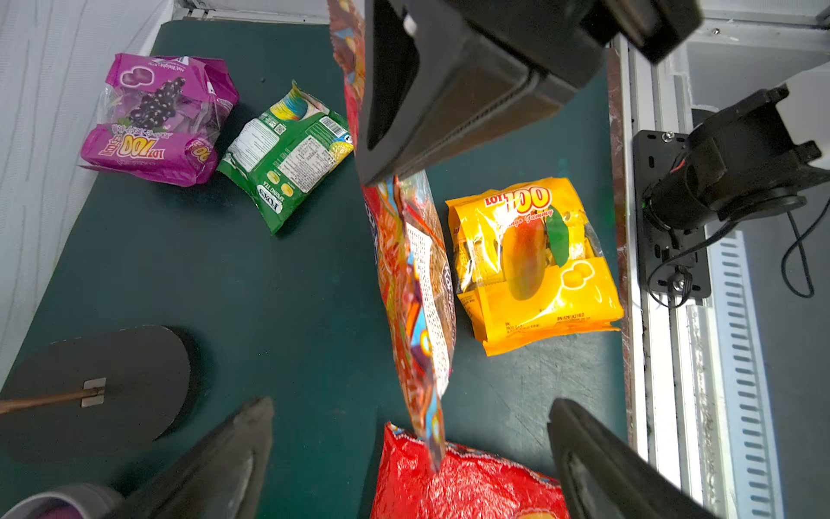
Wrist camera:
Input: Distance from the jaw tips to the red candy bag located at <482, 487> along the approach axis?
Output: 8.6 cm
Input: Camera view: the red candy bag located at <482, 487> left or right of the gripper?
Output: Right
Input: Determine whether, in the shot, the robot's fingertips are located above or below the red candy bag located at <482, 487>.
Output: Above
